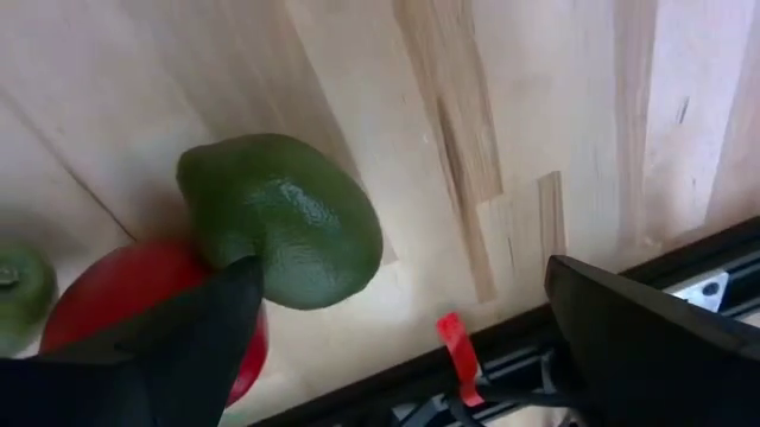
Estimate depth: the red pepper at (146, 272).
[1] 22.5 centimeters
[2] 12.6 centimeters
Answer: [2]
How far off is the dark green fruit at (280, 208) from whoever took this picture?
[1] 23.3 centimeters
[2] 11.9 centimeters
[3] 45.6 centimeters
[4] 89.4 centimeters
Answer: [2]
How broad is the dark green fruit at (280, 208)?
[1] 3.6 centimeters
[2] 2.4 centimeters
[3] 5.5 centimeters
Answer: [3]
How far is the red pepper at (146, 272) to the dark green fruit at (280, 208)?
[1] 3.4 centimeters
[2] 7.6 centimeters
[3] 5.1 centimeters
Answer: [3]
